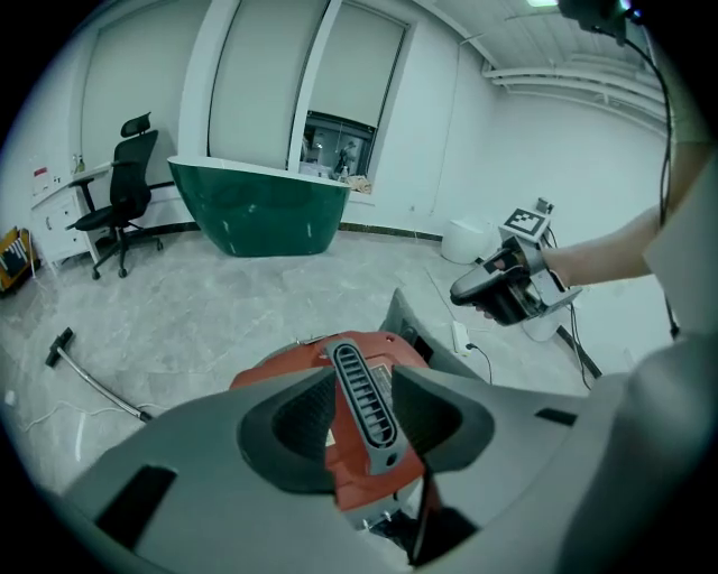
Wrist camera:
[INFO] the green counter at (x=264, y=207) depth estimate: 847 millimeters
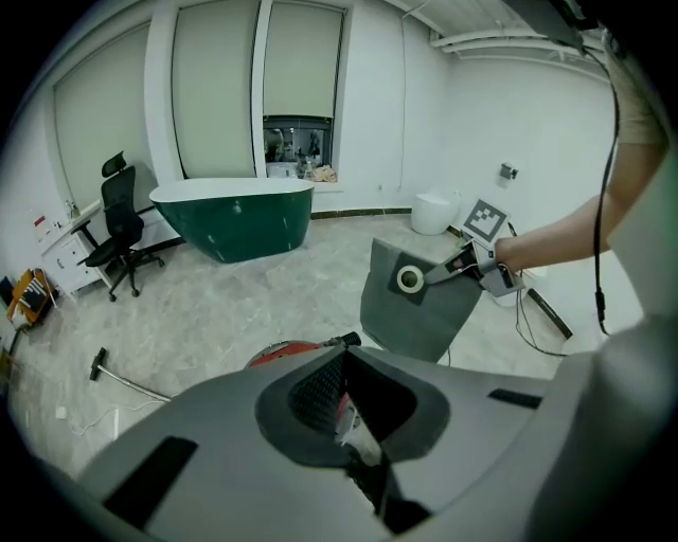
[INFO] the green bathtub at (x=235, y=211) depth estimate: 881 millimeters
